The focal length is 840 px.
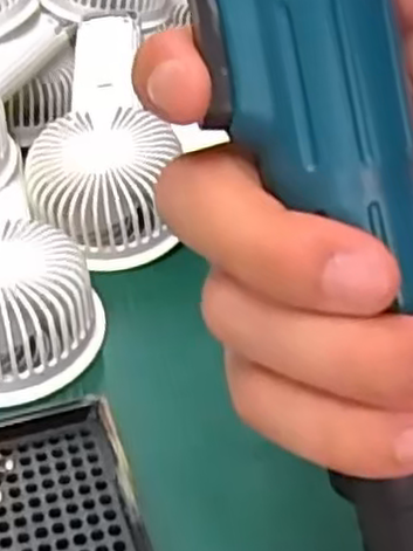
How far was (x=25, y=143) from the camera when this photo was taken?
19.44 inches

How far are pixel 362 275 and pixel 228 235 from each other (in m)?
0.026

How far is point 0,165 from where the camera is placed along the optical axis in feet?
1.343

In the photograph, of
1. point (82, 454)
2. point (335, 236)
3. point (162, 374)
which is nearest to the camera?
point (335, 236)

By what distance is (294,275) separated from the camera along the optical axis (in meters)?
0.164

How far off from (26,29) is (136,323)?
0.611 feet

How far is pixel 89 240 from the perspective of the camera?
1.340 ft

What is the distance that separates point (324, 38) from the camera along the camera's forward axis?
0.163 metres

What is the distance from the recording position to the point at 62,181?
0.403 meters

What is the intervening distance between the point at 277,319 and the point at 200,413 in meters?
0.211

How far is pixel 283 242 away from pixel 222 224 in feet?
0.042

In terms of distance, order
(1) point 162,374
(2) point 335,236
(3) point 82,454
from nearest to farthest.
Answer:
(2) point 335,236, (3) point 82,454, (1) point 162,374

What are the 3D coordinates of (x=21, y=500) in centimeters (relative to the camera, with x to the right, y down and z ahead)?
(-6.6, 7.9, 30.5)

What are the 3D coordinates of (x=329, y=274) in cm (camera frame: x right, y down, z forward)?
(2.3, -0.1, 16.4)

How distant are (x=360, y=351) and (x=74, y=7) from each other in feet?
1.331

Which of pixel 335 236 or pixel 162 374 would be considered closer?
pixel 335 236

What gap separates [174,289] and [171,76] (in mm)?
251

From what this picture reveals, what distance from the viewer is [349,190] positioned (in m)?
0.168

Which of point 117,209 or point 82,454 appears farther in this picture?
point 117,209

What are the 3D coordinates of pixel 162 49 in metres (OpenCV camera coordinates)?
(-0.009, -0.047, 0.171)

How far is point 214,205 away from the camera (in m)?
0.170

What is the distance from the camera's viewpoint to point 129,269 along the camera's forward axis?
416mm

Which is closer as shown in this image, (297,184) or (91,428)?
(297,184)
